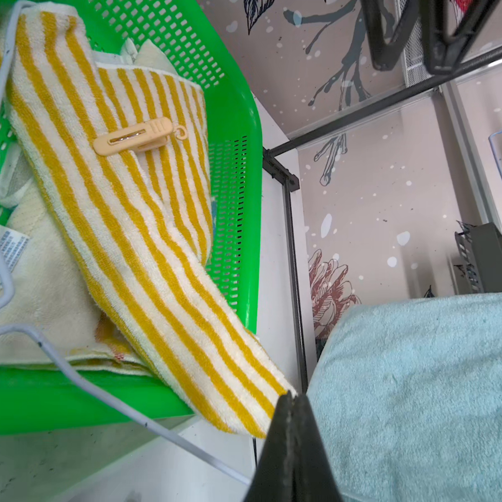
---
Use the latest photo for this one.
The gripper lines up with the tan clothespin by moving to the left.
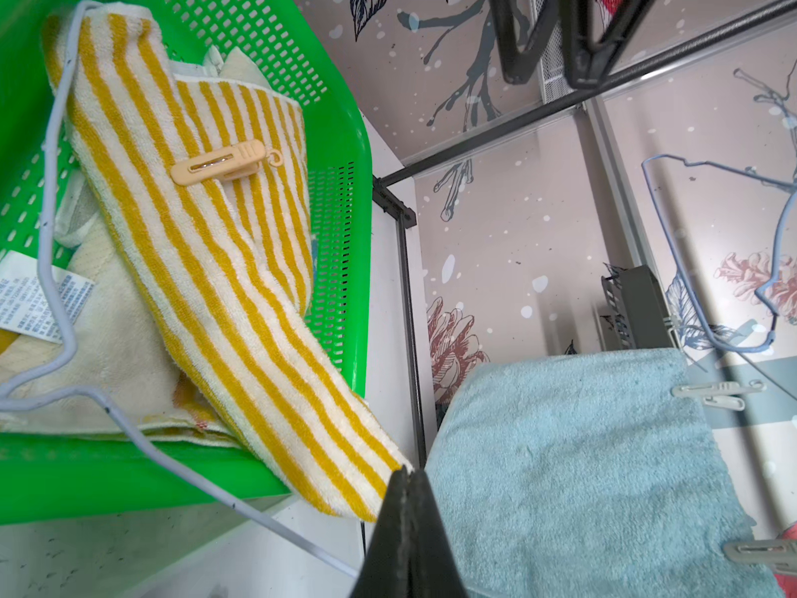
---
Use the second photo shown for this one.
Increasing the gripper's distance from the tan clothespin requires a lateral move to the right.
